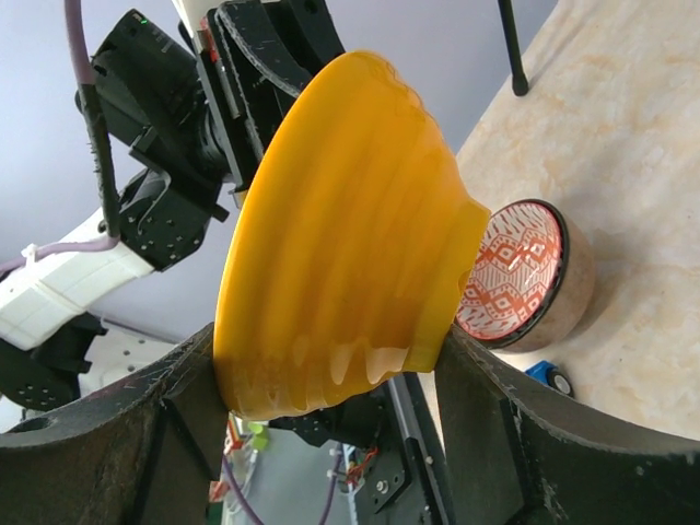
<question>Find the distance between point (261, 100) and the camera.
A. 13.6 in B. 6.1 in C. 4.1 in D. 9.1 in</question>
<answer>D.</answer>
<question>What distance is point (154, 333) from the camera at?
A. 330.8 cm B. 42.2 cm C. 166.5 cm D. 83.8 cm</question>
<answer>D.</answer>
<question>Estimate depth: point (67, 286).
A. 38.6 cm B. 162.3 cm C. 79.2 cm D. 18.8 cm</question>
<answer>A.</answer>
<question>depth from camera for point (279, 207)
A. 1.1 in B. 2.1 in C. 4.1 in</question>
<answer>C.</answer>
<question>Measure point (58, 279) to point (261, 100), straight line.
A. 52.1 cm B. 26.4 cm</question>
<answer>B.</answer>
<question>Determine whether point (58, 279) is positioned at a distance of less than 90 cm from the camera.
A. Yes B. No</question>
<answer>A.</answer>
